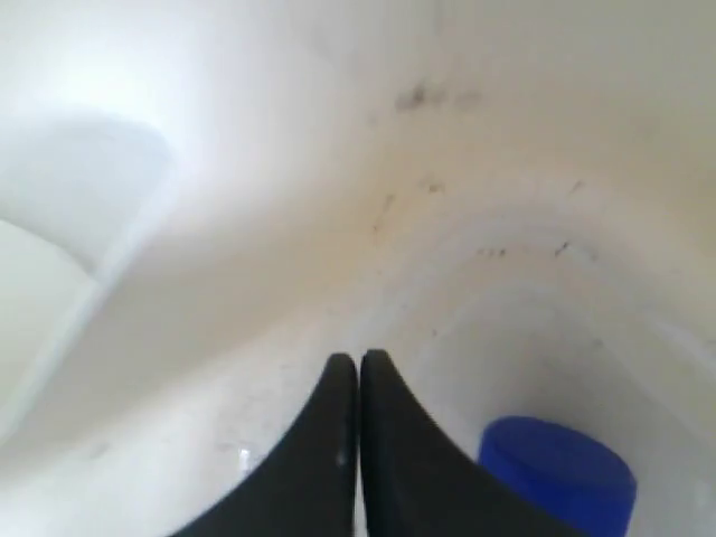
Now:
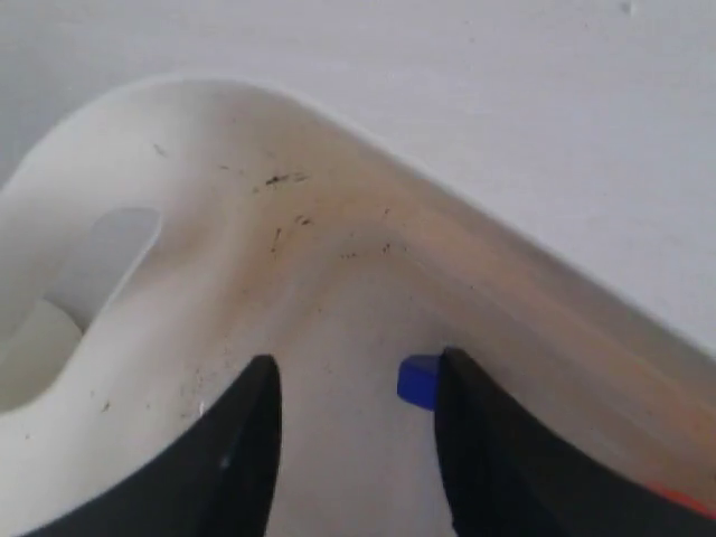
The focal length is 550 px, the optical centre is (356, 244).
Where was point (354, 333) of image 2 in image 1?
[484, 375]
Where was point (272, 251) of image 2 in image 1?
[372, 226]
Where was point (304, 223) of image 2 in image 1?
[433, 190]
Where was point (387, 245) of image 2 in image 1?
[562, 245]
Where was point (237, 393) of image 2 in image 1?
on the gripper
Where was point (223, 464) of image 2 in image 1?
on the gripper
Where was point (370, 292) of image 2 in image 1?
[522, 316]
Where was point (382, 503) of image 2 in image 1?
out of view
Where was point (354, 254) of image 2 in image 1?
[501, 250]
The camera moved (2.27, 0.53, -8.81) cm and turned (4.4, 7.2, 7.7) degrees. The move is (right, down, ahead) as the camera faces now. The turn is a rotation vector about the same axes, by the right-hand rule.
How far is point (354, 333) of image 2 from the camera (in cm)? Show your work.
In image 1: (484, 375)
Lens distortion: small
Without the rotation = (484, 375) rotated by (-4.4, -7.2, -7.7) degrees = (434, 403)
Shift in x = 434 - 354 = 80 px
Pixels from centre = 434 - 356 = 78 px
Depth = (focal length · move right - pixels from centre · move ahead) / shift = (550 · 2.27 - 78 · (-8.81)) / 80 = (1248.5 - (-687.18)) / 80 = 1935.68 / 80 = 24.2 cm
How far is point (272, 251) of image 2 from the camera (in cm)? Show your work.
In image 1: (372, 226)
Lens distortion: small
Without the rotation = (372, 226) rotated by (-4.4, -7.2, -7.7) degrees = (303, 271)
Shift in x = 303 - 272 = 31 px
Pixels from centre = 303 - 356 = -53 px
Depth = (focal length · move right - pixels from centre · move ahead) / shift = (550 · 2.27 - (-53) · (-8.81)) / 31 = (1248.5 - 466.93) / 31 = 781.57 / 31 = 25.2 cm
